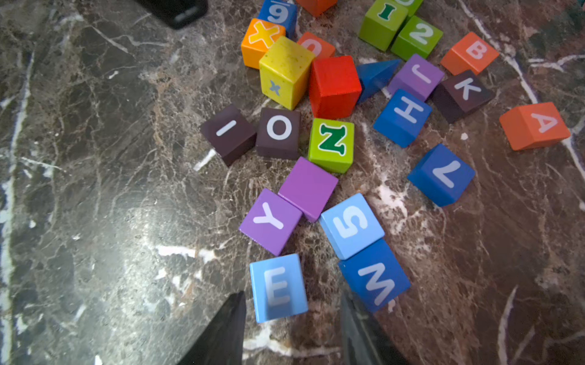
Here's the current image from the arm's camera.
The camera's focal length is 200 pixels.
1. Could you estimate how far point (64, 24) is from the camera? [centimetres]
18.1 centimetres
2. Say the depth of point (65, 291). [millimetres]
126 millimetres
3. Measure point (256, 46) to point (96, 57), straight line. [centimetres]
13.8 centimetres
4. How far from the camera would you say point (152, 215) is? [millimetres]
140 millimetres
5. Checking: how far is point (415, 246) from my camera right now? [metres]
0.141 metres
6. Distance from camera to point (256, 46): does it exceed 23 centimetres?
No
